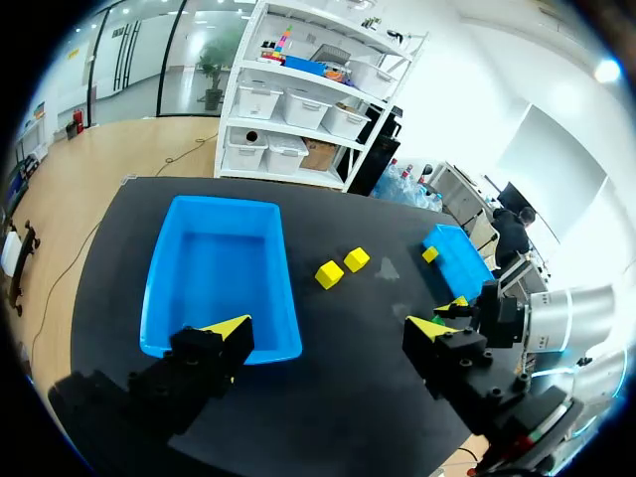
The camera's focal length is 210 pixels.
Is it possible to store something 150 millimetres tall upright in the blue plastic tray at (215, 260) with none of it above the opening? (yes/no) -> No.
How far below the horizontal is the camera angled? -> 42 deg.
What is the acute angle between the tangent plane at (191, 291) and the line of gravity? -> 89 deg.
